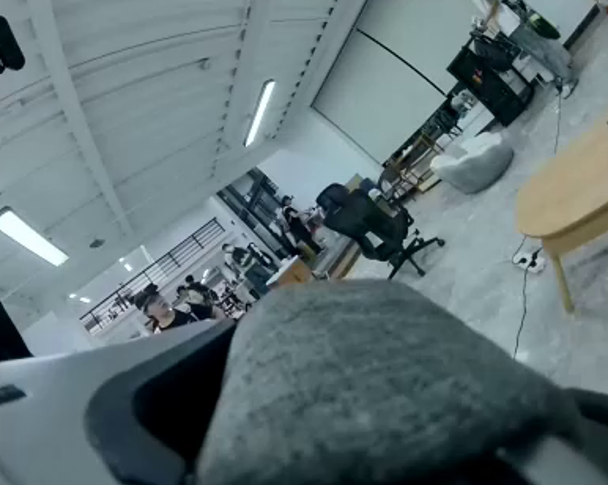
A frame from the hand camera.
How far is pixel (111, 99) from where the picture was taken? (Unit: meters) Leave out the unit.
1.225
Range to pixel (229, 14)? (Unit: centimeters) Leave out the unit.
144.7
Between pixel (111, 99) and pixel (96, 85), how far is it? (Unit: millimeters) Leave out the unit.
195
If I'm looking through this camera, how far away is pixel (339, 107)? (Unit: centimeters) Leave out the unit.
389.4
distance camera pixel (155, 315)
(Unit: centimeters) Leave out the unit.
122.7
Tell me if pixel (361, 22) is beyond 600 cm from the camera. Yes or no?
no
